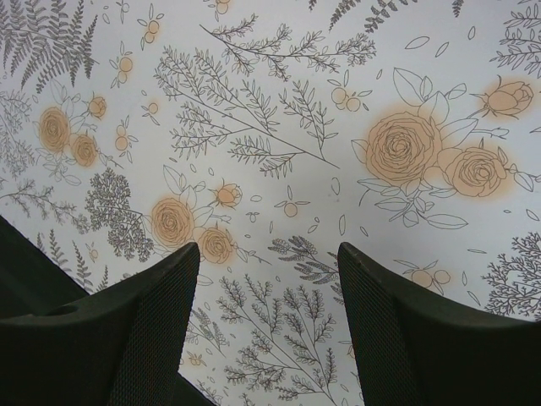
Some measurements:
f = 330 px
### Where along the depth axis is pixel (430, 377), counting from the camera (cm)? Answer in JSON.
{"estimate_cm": 6.4}

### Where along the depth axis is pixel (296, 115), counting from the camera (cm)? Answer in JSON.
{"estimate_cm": 21.0}

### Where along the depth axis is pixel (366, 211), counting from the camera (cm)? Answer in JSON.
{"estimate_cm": 20.1}

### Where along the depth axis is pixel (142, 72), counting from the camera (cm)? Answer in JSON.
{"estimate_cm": 25.1}

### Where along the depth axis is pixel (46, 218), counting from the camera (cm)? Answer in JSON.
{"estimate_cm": 30.9}

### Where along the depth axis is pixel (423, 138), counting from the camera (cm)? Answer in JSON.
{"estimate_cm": 18.5}

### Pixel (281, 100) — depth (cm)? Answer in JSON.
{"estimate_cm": 21.3}

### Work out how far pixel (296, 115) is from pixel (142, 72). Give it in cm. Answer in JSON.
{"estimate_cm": 12.9}

